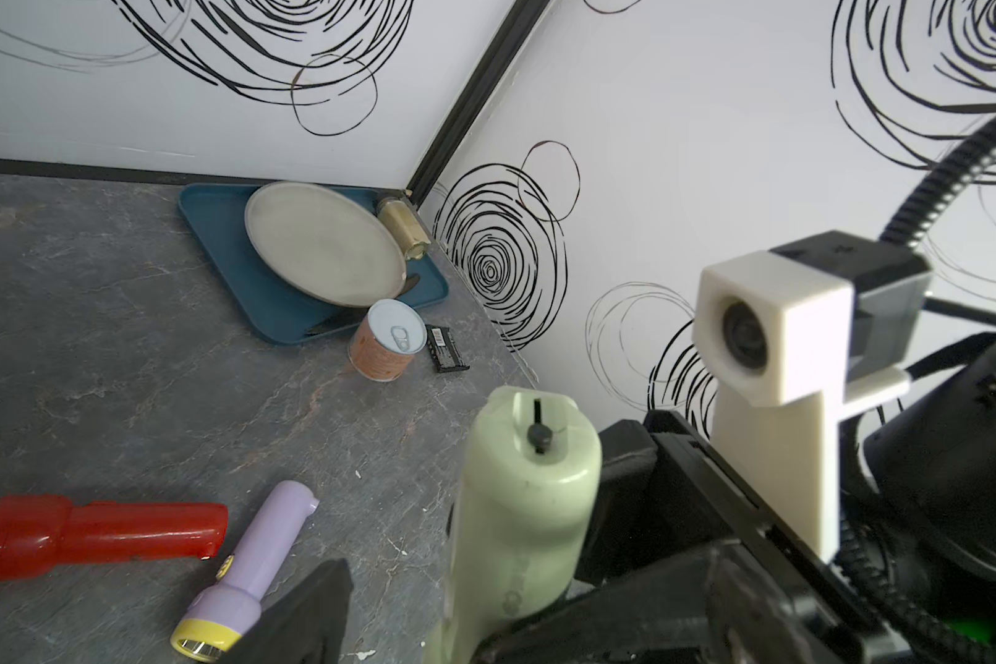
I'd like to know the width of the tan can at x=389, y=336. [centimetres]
Side to side, the width of the tan can at x=389, y=336 is about 9.5 cm.

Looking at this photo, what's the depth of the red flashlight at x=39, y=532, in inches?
The estimated depth of the red flashlight at x=39, y=532 from the camera is 9.9 in.

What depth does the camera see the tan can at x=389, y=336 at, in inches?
The distance from the camera to the tan can at x=389, y=336 is 19.1 in.

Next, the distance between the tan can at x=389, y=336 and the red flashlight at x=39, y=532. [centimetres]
The red flashlight at x=39, y=532 lies at a distance from the tan can at x=389, y=336 of about 29.3 cm.

